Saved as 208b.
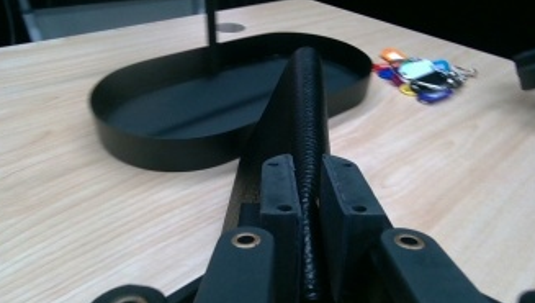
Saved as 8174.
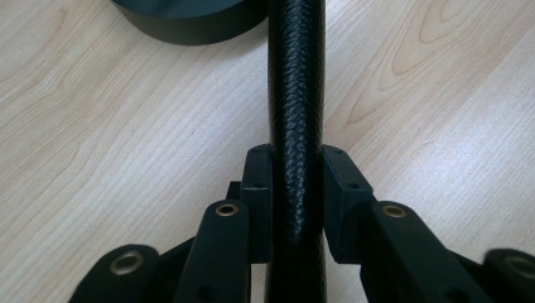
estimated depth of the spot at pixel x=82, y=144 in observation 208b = 29.1 centimetres
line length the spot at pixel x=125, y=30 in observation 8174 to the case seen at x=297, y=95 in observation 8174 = 17.3 centimetres
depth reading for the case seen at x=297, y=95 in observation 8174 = 9.8 centimetres
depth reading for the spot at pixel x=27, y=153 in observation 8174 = 19.3 centimetres
